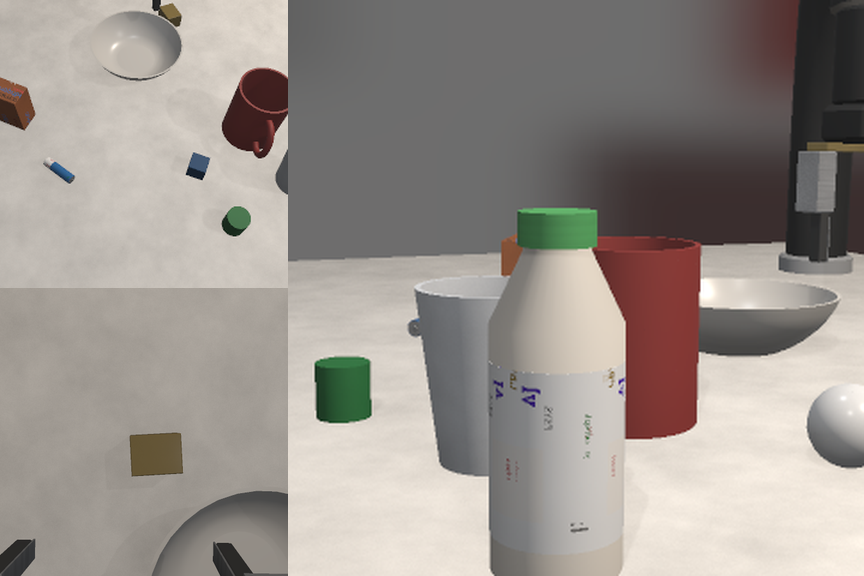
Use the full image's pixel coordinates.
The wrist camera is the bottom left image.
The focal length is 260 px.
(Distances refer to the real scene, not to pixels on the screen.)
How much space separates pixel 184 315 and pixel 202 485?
143 mm

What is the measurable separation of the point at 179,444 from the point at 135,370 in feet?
0.24

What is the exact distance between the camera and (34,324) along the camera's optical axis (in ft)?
0.70

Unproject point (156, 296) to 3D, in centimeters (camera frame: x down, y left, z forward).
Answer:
(-11.3, -1.0, 21.4)

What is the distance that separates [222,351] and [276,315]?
5.6cm

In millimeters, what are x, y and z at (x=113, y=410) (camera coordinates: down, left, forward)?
(-18, 25, 215)

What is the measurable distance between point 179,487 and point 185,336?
0.13m

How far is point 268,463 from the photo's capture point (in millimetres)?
219

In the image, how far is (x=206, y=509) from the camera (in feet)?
0.62

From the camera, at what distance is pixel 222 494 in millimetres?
174

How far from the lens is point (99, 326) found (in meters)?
0.21

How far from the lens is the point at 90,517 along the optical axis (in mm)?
216

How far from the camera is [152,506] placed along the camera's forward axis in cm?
21.7

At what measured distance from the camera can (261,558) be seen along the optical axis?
21.6 centimetres
